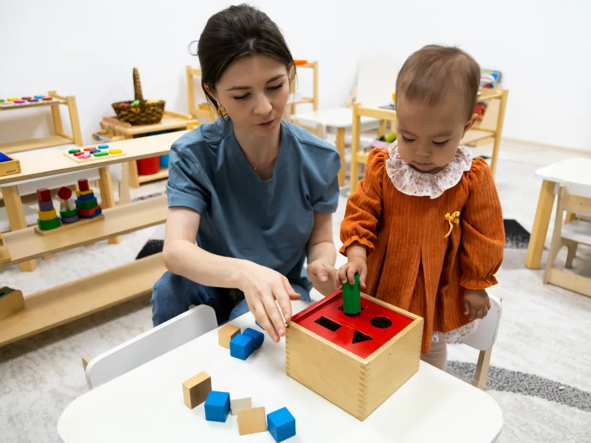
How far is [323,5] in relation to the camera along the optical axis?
425cm

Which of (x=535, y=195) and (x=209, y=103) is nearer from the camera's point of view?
(x=209, y=103)

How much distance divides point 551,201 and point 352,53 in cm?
301

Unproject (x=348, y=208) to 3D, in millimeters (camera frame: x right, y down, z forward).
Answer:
(106, -26, 945)

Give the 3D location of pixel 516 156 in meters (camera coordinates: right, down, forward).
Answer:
(1.86, -0.55, 3.94)

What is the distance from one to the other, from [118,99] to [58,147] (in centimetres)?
83

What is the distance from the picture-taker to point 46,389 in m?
1.53

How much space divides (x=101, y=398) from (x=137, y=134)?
2.59 m

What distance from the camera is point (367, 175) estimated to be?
36.9 inches

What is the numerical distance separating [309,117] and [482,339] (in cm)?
253

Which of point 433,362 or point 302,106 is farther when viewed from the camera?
point 302,106

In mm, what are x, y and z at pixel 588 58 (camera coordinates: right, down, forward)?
(2347, -1302, 3734)

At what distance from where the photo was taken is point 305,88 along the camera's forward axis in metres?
4.32

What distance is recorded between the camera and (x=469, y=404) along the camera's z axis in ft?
2.36

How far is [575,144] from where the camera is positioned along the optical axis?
398 centimetres

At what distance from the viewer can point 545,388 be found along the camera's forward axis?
1495mm

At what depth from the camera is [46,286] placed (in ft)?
6.88

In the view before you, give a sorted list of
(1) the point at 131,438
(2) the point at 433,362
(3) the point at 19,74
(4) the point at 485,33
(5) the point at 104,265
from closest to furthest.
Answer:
1. (1) the point at 131,438
2. (2) the point at 433,362
3. (5) the point at 104,265
4. (3) the point at 19,74
5. (4) the point at 485,33

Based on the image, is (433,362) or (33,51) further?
(33,51)

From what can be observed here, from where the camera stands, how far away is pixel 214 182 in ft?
3.61

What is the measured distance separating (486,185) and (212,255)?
0.53 metres

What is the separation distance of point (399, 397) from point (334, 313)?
166 millimetres

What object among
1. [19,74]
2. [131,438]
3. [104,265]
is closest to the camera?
[131,438]
